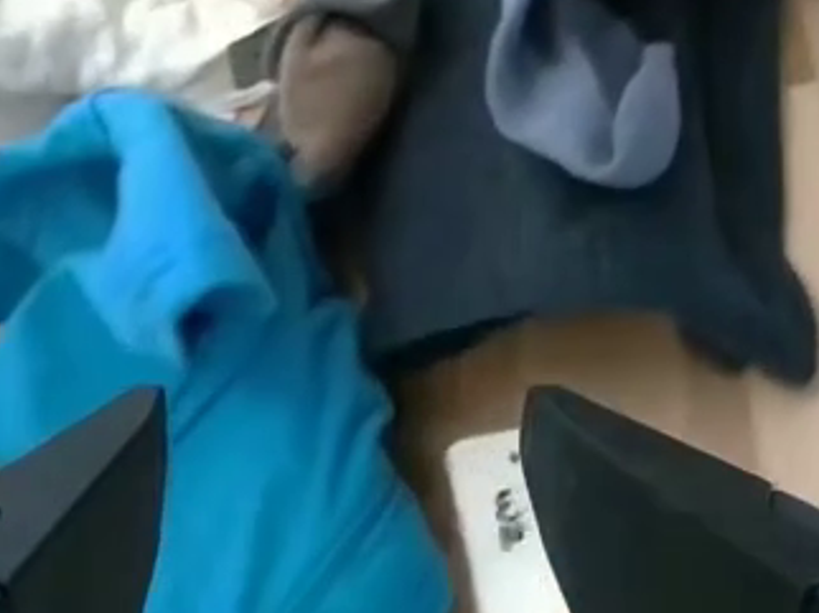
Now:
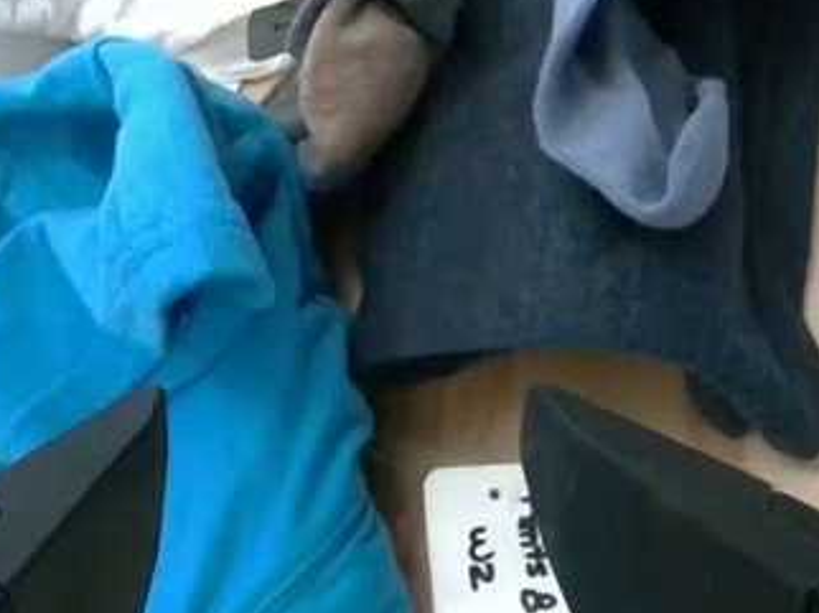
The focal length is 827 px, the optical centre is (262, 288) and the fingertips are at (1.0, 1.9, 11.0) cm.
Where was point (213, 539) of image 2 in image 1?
[256, 527]
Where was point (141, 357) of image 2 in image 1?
[169, 374]
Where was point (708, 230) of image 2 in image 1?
[673, 184]
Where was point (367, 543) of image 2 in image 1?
[398, 516]
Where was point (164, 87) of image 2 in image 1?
[153, 127]
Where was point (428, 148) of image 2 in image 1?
[407, 147]
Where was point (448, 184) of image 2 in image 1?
[428, 177]
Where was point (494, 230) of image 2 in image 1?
[473, 213]
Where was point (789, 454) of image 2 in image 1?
[784, 379]
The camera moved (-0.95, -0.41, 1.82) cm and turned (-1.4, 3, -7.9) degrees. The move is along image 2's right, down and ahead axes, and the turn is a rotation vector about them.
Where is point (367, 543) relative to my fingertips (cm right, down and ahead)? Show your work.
Same point in image 1: (398, 516)
Lens distortion: small
Corrected for the turn = (398, 516) rotated by (1.4, -3, 7.9) degrees = (323, 506)
Parallax in x = 323 − 367 = -44 px
Pixels from centre = 323 − 262 = 61 px
Depth = (focal length × move right − pixels from centre × move ahead) ÷ parallax = (827 × (-0.95) − 61 × 1.82) ÷ (-44) = (-785.65 − 111.02) ÷ (-44) = -896.67 ÷ (-44) = 20.4 cm
Right of the camera = (x − centre x) × depth ÷ focal length = (367 − 262) × 20.4 ÷ 827 = 2.6 cm
Down from the camera = (y − centre y) × depth ÷ focal length = (543 − 288) × 20.4 ÷ 827 = 6.3 cm
Offset = (right, down, depth) − fingertips = (2.6, 6.3, 20.4) − (1.0, 1.9, 11.0) = (1.6, 4.4, 9.4) cm
Is that point where the fingertips would close? no
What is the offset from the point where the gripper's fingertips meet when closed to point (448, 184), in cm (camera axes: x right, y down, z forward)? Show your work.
Same point in image 1: (428, 177)
Lens distortion: small
Corrected for the turn = (428, 177) rotated by (1.4, -3, 7.9) degrees = (399, 178)
Parallax in x = 399 − 448 = -49 px
Pixels from centre = 399 − 262 = 137 px
Depth = (focal length × move right − pixels from centre × move ahead) ÷ parallax = (827 × (-0.95) − 137 × 1.82) ÷ (-49) = (-785.65 − 249.34) ÷ (-49) = -1034.99 ÷ (-49) = 21.1 cm
Right of the camera = (x − centre x) × depth ÷ focal length = (448 − 262) × 21.1 ÷ 827 = 4.7 cm
Down from the camera = (y − centre y) × depth ÷ focal length = (184 − 288) × 21.1 ÷ 827 = -2.7 cm
Offset = (right, down, depth) − fingertips = (4.7, -2.7, 21.1) − (1.0, 1.9, 11.0) = (3.7, -4.6, 10.1) cm
Is that point where the fingertips would close? no
